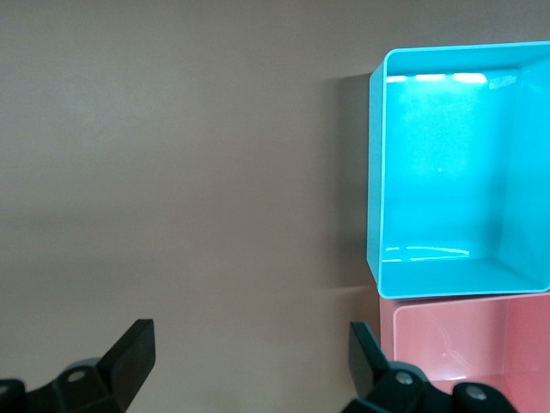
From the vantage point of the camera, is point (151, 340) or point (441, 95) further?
point (441, 95)

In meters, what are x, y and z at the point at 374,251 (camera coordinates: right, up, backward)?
(0.138, -0.062, -0.472)

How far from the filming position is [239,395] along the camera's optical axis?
0.595 m

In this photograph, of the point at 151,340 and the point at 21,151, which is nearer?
the point at 151,340

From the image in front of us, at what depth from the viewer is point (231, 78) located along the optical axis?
479 mm

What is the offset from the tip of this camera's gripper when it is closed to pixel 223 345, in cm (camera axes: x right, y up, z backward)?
(-8.1, -17.8, -40.9)

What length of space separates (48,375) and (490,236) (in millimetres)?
791

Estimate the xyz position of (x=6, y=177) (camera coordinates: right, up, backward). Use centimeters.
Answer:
(-41.8, 4.7, -50.9)

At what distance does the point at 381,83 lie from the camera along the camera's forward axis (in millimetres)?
413

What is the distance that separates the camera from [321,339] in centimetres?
57.1

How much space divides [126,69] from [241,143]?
19.5 centimetres

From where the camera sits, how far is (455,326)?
57.0cm

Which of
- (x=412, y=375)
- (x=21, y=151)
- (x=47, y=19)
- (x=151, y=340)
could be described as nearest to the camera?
(x=412, y=375)

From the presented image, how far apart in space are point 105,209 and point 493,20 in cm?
63.5

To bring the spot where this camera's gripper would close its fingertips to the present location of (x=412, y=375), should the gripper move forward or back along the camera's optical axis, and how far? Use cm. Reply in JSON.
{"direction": "back", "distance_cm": 6.0}

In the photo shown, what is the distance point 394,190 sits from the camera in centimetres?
51.8

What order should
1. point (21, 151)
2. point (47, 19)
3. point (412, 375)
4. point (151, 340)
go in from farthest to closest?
point (21, 151)
point (47, 19)
point (151, 340)
point (412, 375)

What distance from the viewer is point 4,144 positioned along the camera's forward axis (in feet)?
1.635

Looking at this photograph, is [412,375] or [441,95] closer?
[412,375]

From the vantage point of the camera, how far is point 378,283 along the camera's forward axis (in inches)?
17.84

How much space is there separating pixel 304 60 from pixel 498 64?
0.881 ft

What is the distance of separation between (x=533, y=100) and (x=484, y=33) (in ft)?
0.382

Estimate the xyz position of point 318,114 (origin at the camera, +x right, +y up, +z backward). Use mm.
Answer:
(61, 137, -491)

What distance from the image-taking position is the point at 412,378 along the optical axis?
10.3 centimetres

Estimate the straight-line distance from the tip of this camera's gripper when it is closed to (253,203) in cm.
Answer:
36.2

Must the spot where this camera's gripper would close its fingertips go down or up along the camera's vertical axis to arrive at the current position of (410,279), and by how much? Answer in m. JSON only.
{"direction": "down", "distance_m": 0.046}

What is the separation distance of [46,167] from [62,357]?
33.3cm
